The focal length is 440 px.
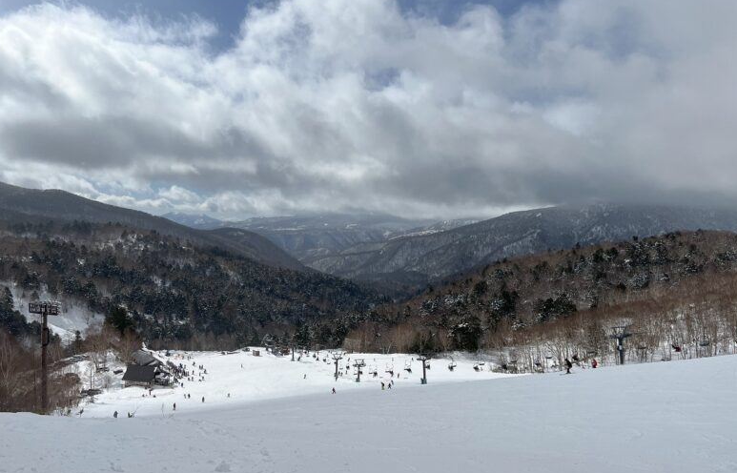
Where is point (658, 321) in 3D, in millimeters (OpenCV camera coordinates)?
(50387, 14786, 77537)

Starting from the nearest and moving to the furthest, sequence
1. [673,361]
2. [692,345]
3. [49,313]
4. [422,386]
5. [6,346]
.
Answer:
[673,361]
[422,386]
[49,313]
[6,346]
[692,345]

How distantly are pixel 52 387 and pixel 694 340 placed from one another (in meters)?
91.0

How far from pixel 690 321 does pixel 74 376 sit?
97316mm

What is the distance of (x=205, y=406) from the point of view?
48691 mm

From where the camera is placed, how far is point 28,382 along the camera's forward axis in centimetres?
5296

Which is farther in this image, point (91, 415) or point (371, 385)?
point (371, 385)

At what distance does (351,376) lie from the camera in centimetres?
7477

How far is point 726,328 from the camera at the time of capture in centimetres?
6630

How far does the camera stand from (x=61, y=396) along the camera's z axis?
53.4m

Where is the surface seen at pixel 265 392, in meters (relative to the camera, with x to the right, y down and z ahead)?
(-14.39, 21.71, 61.94)

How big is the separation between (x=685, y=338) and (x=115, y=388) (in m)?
97.4

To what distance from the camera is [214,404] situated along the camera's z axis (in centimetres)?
5035

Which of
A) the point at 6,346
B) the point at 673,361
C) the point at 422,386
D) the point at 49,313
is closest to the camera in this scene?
the point at 673,361

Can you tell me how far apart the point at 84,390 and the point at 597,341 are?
82.3 metres

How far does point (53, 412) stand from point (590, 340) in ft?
243

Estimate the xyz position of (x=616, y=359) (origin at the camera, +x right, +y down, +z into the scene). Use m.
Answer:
(36.57, 18.04, 65.78)

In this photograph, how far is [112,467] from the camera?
11.9m

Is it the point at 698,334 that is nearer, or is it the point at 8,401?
the point at 8,401

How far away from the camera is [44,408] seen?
34.0 metres

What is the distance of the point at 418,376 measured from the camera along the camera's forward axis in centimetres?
7157

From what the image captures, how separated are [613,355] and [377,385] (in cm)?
4014

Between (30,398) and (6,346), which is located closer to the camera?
(30,398)
